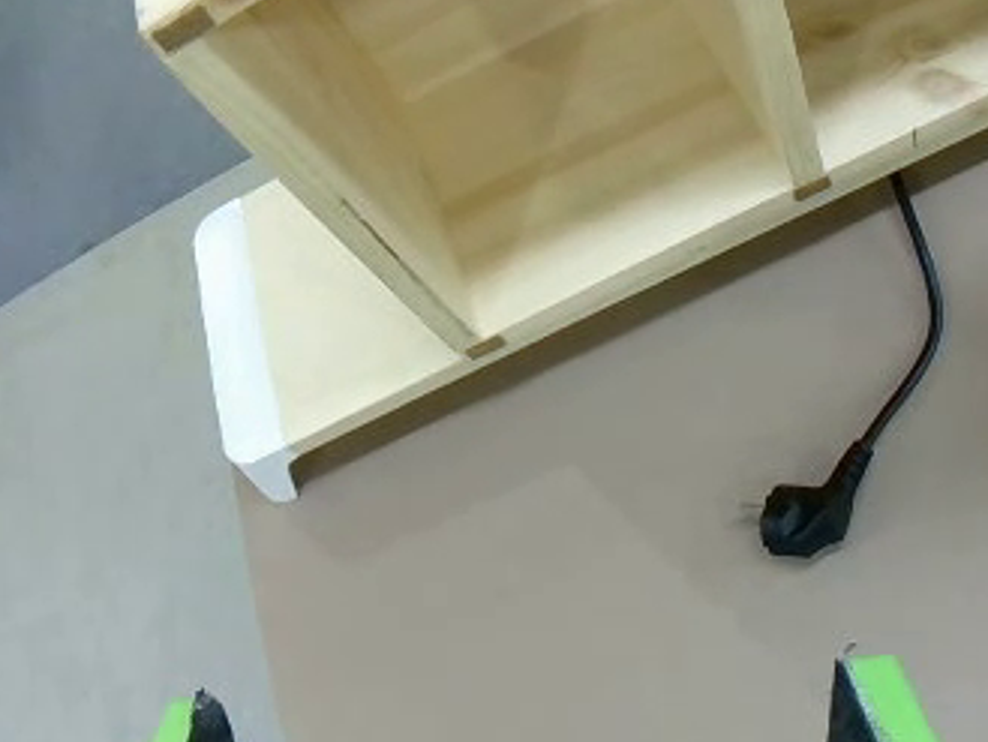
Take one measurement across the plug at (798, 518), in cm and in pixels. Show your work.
Physical size ≈ 5.7 cm
Edge pixels: (761, 540), (861, 484)
Apparent size = √((861 − 761)² + (540 − 484)²) = 115 px
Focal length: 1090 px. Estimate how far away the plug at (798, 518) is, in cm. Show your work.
Distance = focal length × physical size ÷ apparent size = 1090 × 5.7 ÷ 115 = 54.0 cm
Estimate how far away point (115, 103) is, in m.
2.266
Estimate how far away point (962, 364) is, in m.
0.555
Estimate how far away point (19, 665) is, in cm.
173.2
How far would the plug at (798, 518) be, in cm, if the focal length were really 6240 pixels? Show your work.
Distance = focal length × physical size ÷ apparent size = 6240 × 5.7 ÷ 115 = 309.3 cm
